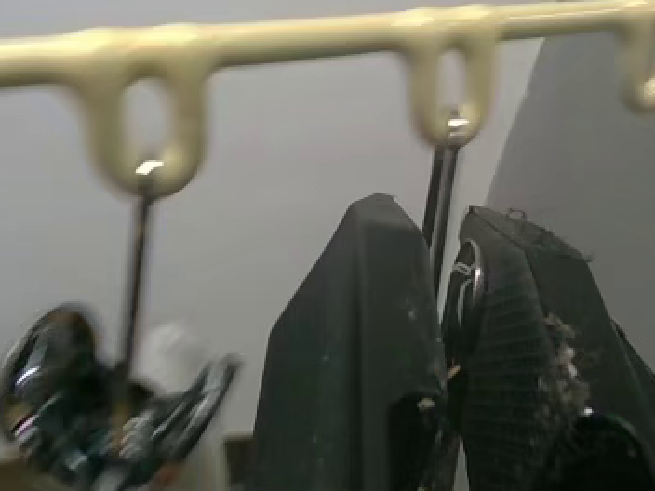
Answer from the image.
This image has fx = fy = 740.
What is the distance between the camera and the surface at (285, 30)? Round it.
11 cm
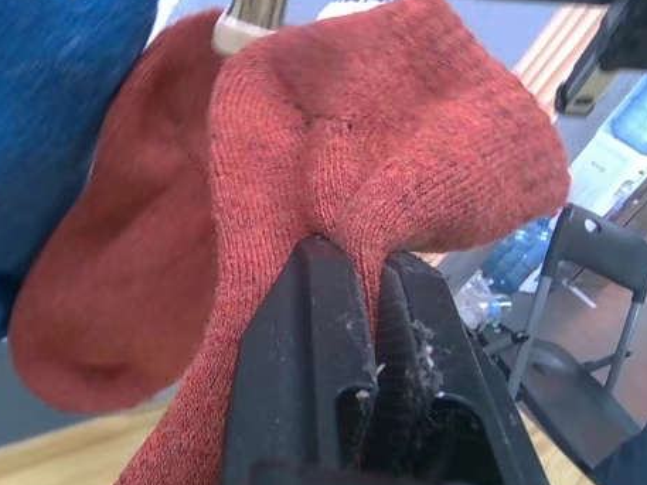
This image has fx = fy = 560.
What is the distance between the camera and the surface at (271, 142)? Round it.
10 cm
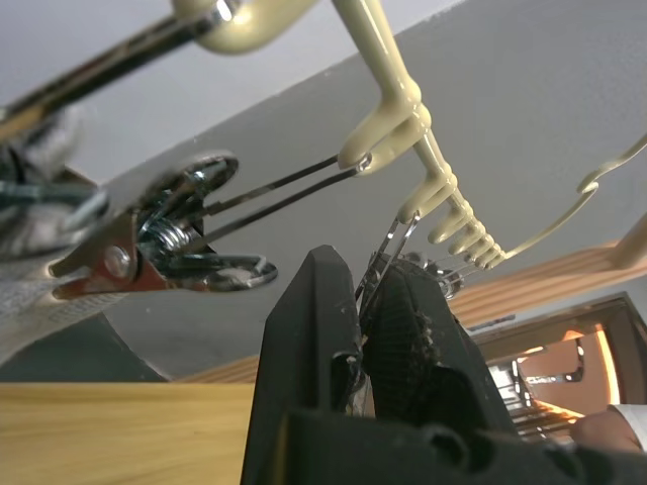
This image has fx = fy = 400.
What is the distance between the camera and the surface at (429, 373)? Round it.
6 cm
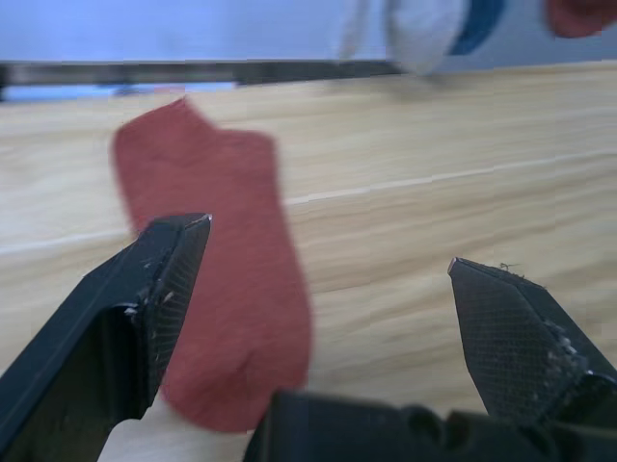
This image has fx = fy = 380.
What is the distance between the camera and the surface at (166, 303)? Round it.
7 cm
